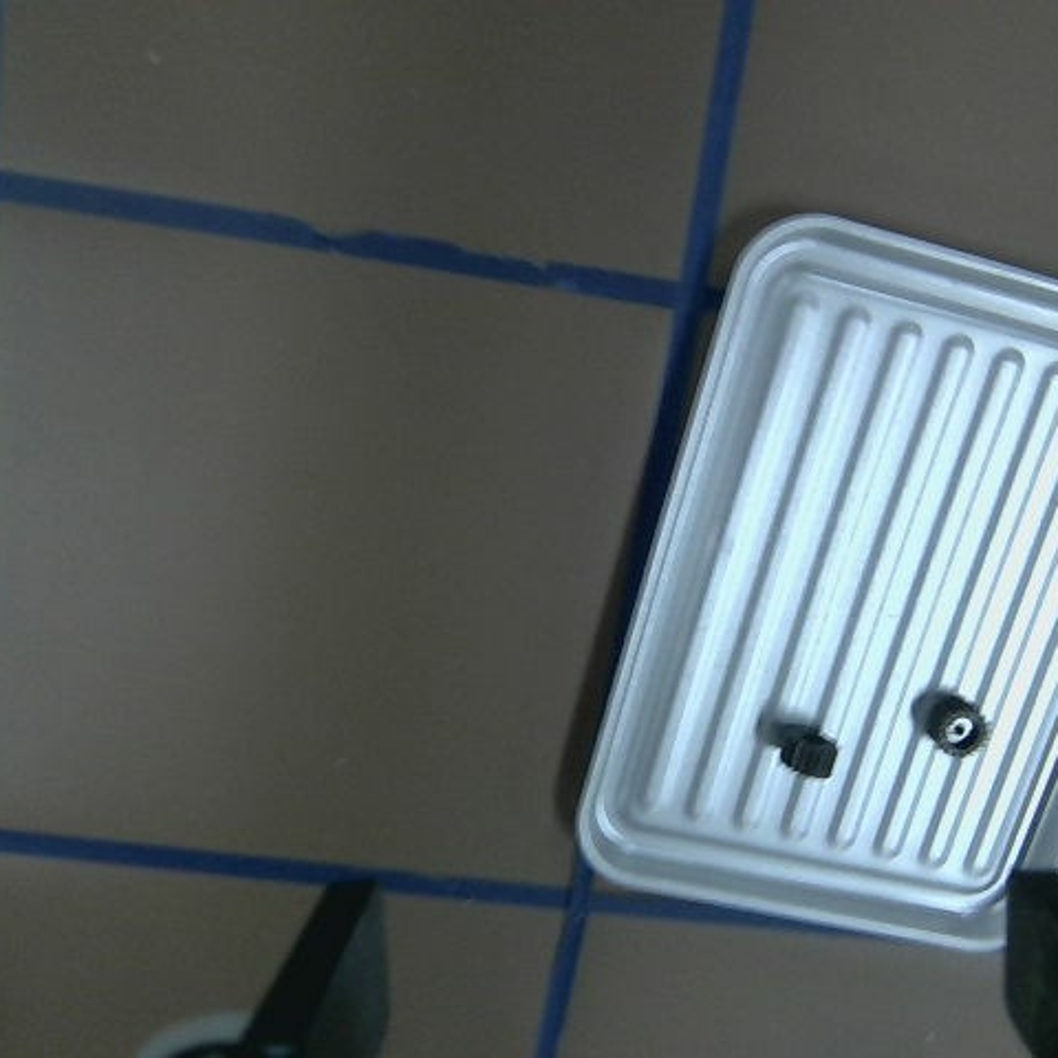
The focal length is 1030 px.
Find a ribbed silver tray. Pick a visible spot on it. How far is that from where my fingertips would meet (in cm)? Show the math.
Where the fingertips would meet: pixel (688, 898), depth ≈ 16.0 cm
Ribbed silver tray: pixel (953, 461), depth ≈ 37.9 cm
Forward = object depth − fingertip depth = 37.9 − 16.0 = 21.9 cm
Right of the fingertips ≈ 11.4 cm
Down from the fingertips ≈ -8.3 cm
Total distance = √(forward² + right² + down²) = √(21.9² + 11.4² + (-8.3)²) = 26.0 cm
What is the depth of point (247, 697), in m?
0.38
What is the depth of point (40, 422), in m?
0.35
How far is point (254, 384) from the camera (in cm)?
35.5
